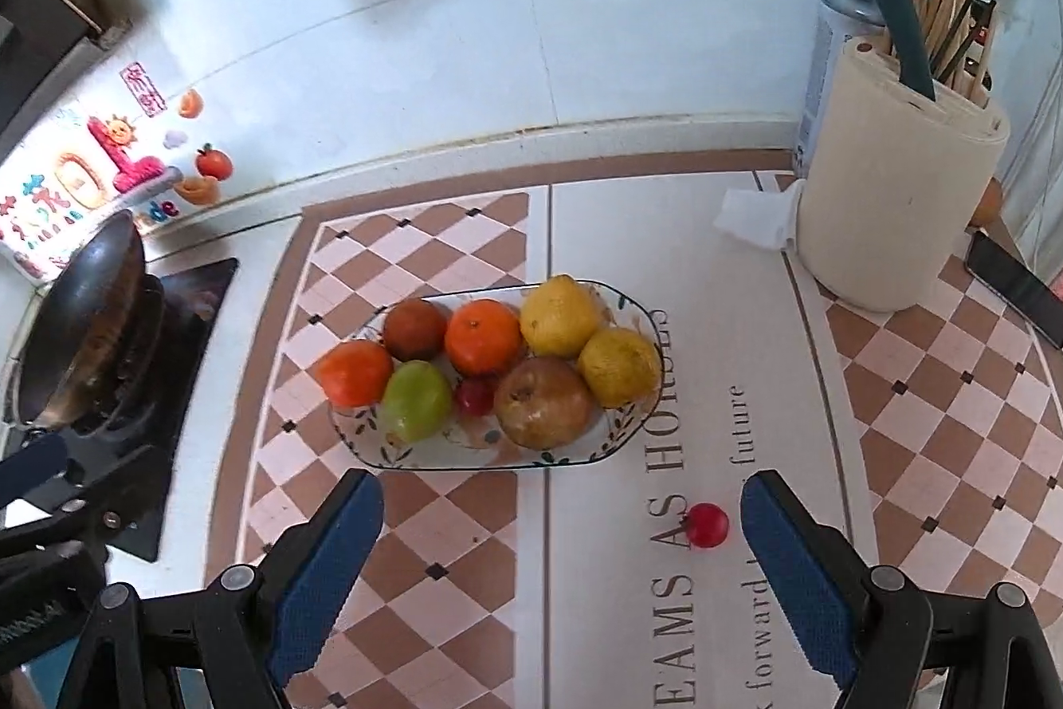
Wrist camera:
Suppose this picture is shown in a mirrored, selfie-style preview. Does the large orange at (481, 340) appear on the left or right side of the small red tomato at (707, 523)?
right
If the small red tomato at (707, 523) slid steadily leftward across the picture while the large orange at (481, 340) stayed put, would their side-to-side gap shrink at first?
yes
